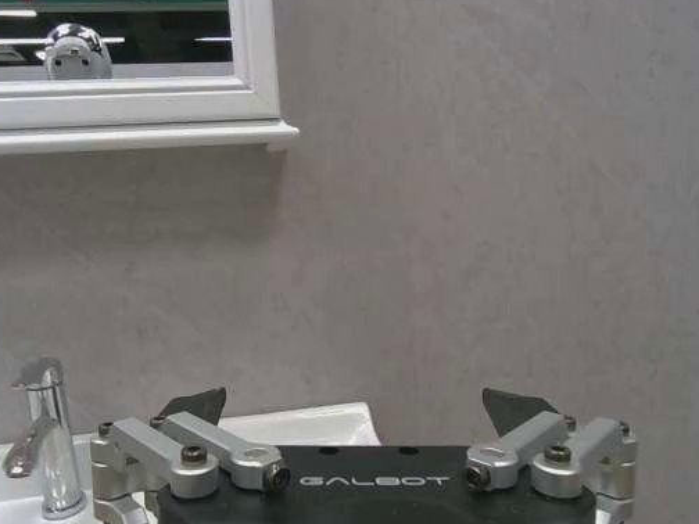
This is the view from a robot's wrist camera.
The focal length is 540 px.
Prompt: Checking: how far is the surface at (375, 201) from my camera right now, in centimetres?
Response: about 75.7 cm

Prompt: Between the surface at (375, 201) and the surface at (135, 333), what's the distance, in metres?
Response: about 0.370 m

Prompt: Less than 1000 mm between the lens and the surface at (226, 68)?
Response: yep

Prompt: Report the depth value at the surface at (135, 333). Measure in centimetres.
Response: about 70.2 cm

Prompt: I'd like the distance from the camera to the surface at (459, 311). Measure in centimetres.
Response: about 79.9 cm

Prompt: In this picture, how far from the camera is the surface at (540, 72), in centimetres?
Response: about 79.2 cm

